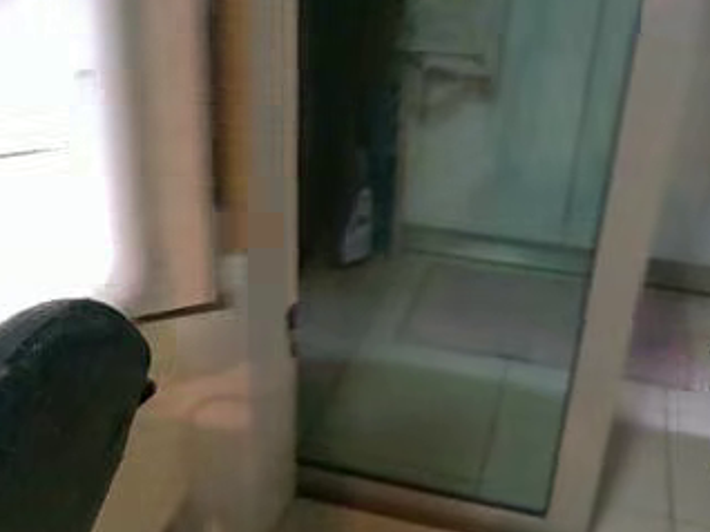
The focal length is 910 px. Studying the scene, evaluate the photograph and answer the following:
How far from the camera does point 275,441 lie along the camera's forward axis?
3.389 feet

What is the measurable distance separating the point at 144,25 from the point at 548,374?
801 millimetres

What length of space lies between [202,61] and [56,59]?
0.053 metres

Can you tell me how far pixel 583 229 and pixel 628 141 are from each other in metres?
0.104

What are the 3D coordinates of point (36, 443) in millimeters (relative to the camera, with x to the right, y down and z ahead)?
(-27, 15, 76)

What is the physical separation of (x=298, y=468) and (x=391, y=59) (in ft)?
1.701

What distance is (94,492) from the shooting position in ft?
0.303

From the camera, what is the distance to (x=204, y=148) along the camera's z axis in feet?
1.016

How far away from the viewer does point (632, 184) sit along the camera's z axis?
888 mm

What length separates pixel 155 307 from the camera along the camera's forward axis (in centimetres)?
31.8

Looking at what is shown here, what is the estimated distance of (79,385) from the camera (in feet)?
0.287

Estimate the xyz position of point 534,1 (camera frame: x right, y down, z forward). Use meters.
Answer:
(0.173, -0.255, 0.874)

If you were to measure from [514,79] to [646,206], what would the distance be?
182 mm

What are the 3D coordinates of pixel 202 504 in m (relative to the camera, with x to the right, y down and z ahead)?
(-0.170, 0.264, 0.998)

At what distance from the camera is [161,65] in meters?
0.286

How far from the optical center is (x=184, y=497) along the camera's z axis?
98.8 centimetres

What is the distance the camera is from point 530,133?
0.919 m

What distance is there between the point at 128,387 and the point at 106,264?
201mm
